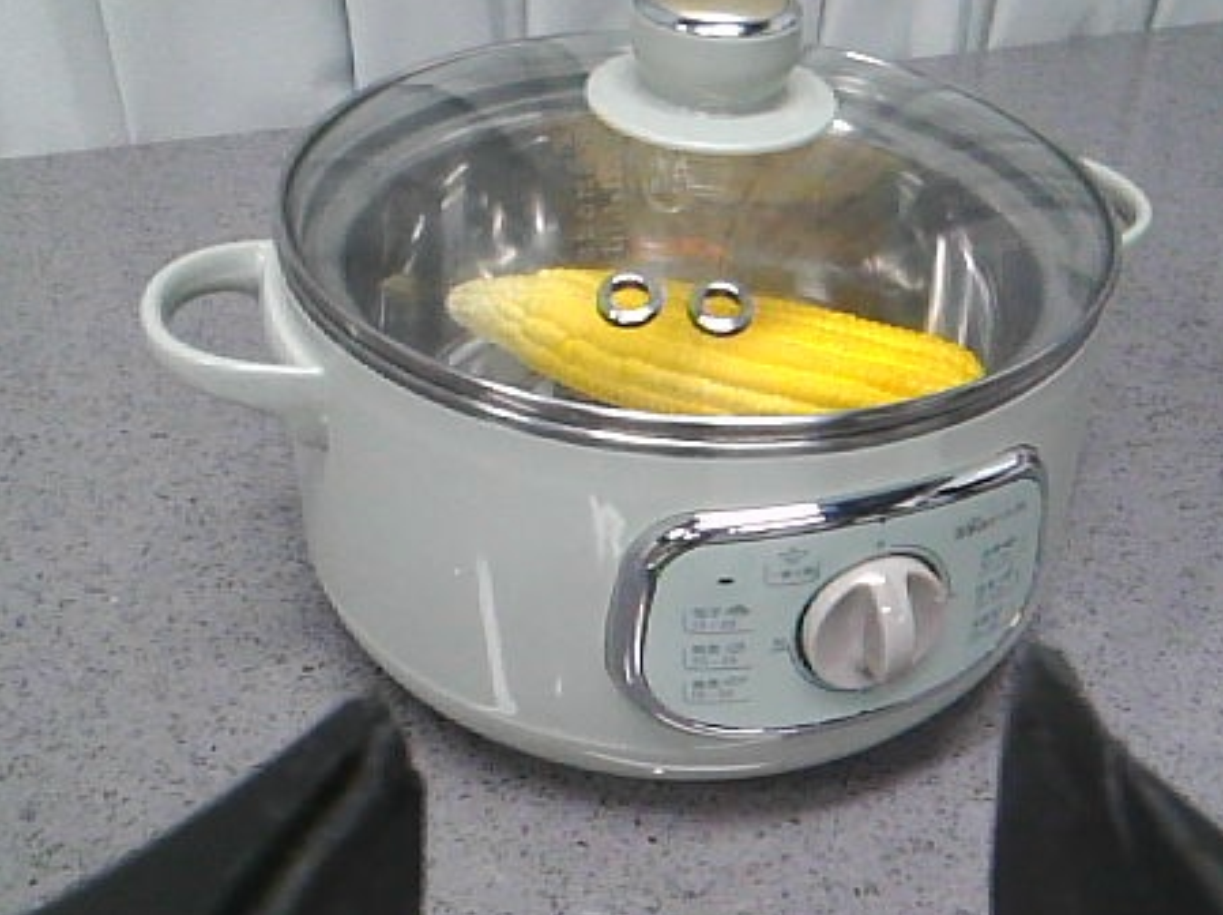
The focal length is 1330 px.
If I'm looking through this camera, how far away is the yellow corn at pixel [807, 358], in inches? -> roughly 16.1 inches
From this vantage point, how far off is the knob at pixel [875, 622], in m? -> roughly 0.323 metres
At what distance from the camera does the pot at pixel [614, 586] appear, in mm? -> roughly 321 millimetres
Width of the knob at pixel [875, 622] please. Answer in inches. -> roughly 1.6 inches
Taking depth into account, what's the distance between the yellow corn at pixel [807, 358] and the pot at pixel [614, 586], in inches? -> roughly 4.7 inches
